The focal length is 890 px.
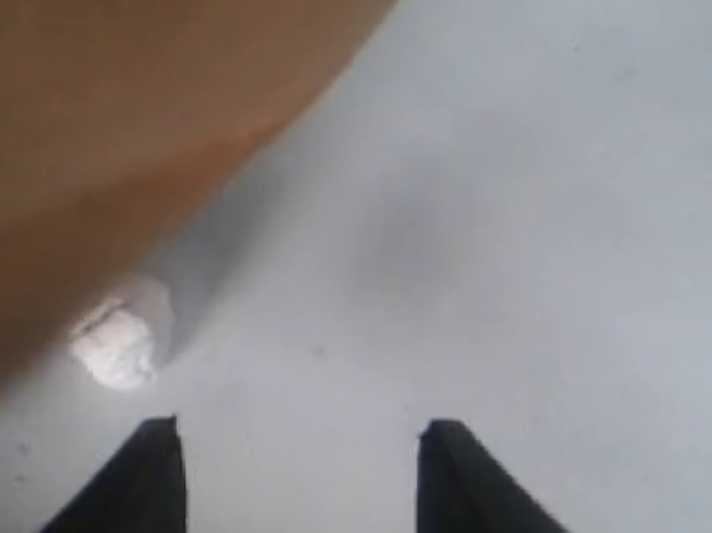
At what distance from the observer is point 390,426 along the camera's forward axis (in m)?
0.168

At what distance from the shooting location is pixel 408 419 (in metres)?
0.169

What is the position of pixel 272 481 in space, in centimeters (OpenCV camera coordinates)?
(-1.5, 3.8, 15.7)

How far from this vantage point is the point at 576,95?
20.5 centimetres

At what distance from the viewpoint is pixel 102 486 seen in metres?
0.095

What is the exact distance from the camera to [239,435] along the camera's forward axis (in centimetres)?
15.8

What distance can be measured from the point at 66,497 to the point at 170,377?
2.6cm

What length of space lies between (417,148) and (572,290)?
4.3 cm

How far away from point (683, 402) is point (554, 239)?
0.041 m

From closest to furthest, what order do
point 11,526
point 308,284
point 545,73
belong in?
point 11,526
point 308,284
point 545,73

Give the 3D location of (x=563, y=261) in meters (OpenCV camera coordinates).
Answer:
(0.043, -0.001, 0.190)

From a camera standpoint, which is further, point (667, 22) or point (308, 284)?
point (667, 22)

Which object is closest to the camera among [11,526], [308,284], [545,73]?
[11,526]

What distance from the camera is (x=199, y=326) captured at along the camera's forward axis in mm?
162

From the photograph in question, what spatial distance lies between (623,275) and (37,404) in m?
0.120

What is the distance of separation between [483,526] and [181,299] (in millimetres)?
88

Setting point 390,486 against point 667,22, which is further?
point 667,22

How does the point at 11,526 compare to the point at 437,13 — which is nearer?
the point at 11,526

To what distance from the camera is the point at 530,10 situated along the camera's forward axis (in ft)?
0.686

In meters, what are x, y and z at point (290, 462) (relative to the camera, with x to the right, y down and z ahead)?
(-0.012, 0.035, 0.159)

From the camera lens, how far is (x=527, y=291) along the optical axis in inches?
7.31

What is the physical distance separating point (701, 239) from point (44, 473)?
0.472 feet

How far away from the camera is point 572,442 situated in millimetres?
178
